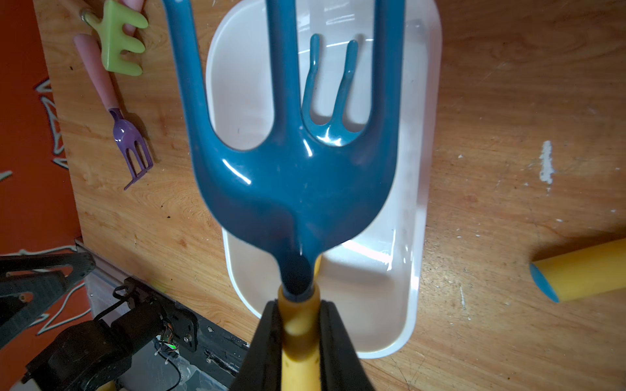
measured depth of the spot at column 393, row 288 ... 22 centimeters
the spot at column 221, row 33/the spot at column 71, row 365 farther from lens ... the spot at column 71, row 365
the spot at column 513, row 228 z distance from camera ... 17 centimeters
3D dist the spot at column 221, row 33 to the spot at column 393, row 288 ... 25 centimeters
farthest of the spot at column 518, row 190 and the spot at column 53, row 161 ... the spot at column 53, row 161
